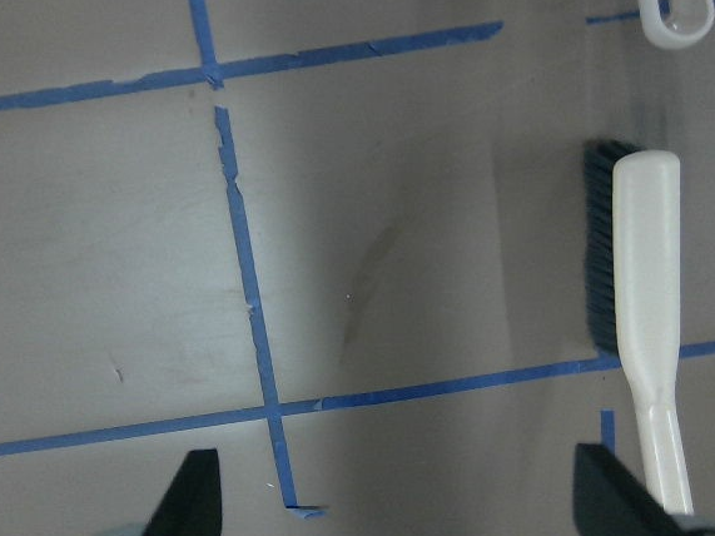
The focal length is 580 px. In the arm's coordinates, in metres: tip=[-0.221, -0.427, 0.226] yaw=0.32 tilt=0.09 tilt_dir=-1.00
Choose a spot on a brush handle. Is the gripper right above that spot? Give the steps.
Brush handle: pixel (658, 421)
Going straight down, the gripper lands at: (360, 270)
Error right in the image ~ 0.181 m
Error up in the image ~ -0.089 m
Image right, in the arm's axes = (cos(yaw), sin(yaw)) = (cos(0.32), sin(0.32)) = (0.949, 0.315)
Image up, in the arm's axes = (-sin(yaw), cos(yaw)) = (-0.315, 0.949)
Move = error right * image right + error up * image up = 0.181 * (0.949, 0.315) + (-0.089) * (-0.315, 0.949) = (0.200, -0.027) m
Target = tip + move = (-0.221, -0.427) + (0.200, -0.027) = (-0.021, -0.454) m
Length of the move = sqrt(0.200**2 + (-0.027)**2) = 0.202 m
Lined up (within 0.02 m)? 0.202 >= 0.02, so no
